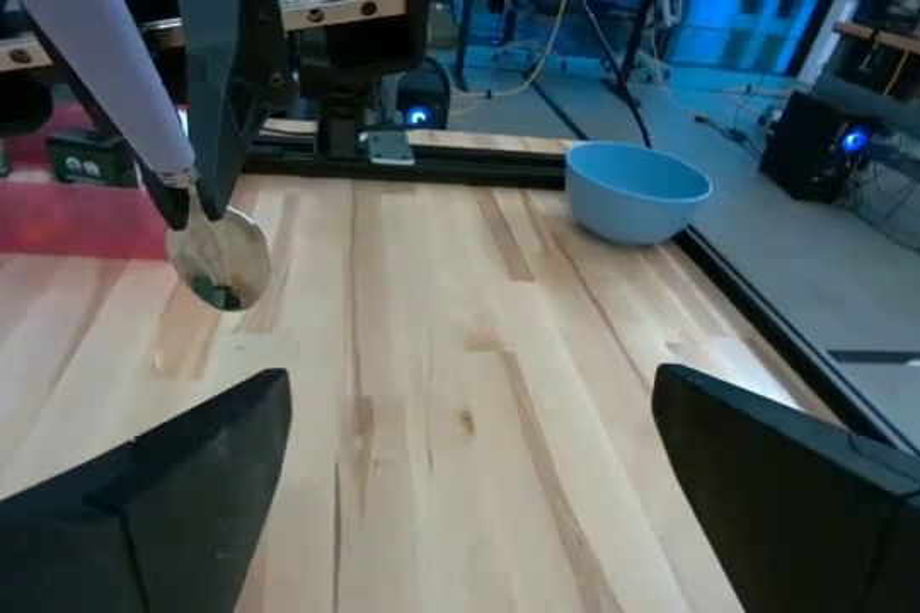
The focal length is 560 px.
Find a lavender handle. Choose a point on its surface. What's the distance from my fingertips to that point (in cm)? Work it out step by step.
Where the fingertips would meet: at (485, 400), depth ≈ 10.9 cm
Lavender handle: at (89, 26), depth ≈ 10.9 cm
Ahead = object depth - fingertip depth = 10.9 - 10.9 = 0.0 cm
Right of the fingertips ≈ -7.8 cm
Down from the fingertips ≈ -7.4 cm
Total distance = √(ahead² + right² + down²) = √(0.0² + (-7.8)² + (-7.4)²) = 10.8 cm
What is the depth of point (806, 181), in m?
2.976
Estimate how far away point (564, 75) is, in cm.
460.6
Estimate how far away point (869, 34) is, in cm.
292.0
